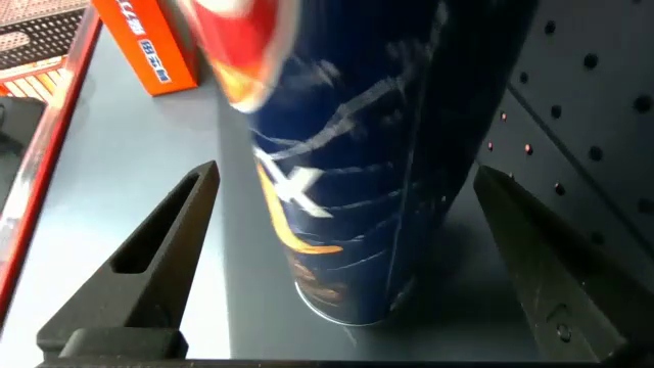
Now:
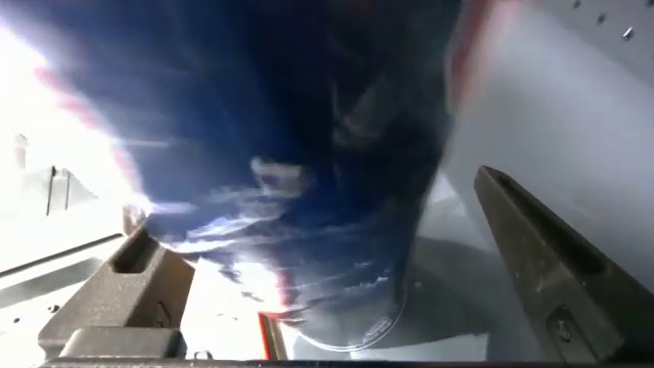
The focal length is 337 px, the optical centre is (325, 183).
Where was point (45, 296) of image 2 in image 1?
out of view
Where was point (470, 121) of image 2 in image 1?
hidden
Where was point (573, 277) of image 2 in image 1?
on the gripper
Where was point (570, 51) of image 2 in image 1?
hidden
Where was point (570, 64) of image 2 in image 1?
hidden
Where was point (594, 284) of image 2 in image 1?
on the gripper
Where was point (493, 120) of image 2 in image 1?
hidden
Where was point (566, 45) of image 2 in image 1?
hidden
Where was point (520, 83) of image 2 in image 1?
hidden
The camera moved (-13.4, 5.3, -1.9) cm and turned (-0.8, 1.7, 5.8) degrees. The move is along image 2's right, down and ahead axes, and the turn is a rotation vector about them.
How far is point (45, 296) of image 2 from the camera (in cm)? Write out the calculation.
In image 1: out of view, so can't triangulate
Depth by eye ≈ 33.1 cm
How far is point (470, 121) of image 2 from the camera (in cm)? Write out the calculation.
In image 1: hidden, so can't triangulate
Depth by eye ≈ 23.4 cm
